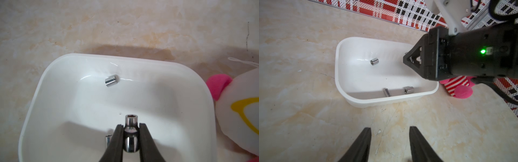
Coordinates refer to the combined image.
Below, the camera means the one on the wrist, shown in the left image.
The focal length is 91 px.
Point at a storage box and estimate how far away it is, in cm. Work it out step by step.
Location: (126, 59)
Edge pixels: (29, 107), (213, 107)
Apparent size = 213 - 29 = 184 px
True size ≈ 25.0 cm
Depth = focal length × true size / apparent size = 91 × 25.0 / 184 = 12.4 cm
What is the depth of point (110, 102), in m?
0.185
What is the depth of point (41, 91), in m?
0.145
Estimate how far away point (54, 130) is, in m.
0.167
